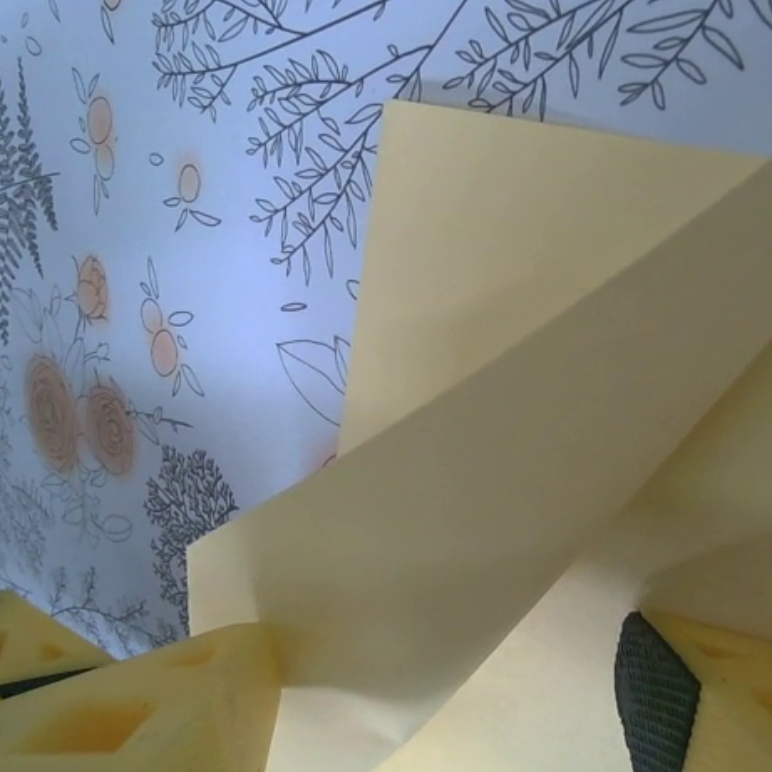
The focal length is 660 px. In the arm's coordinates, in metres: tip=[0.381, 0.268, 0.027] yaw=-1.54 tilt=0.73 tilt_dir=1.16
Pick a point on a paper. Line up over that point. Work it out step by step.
Paper: pixel (389, 568)
Going straight down, the gripper lands at: (461, 645)
Gap right in the picture ≈ -0.007 m
Gap up in the picture ≈ 0.012 m
Picture right, in the arm's axes = (cos(yaw), sin(yaw)) = (cos(-1.54), sin(-1.54)) = (0.031, -1.000)
Picture up, in the arm's axes = (-sin(yaw), cos(yaw)) = (1.000, 0.031)
Move = gap right * picture right + gap up * picture up = -0.007 * (0.031, -1.000) + 0.012 * (1.000, 0.031) = (0.012, 0.007) m
Target = tip + move = (0.381, 0.268) + (0.012, 0.007) = (0.393, 0.275) m
Distance to move = sqrt(0.012^2 + 0.007^2) = 0.014 m
Already lined up (within 0.02 m)? 0.014 < 0.02, so yes
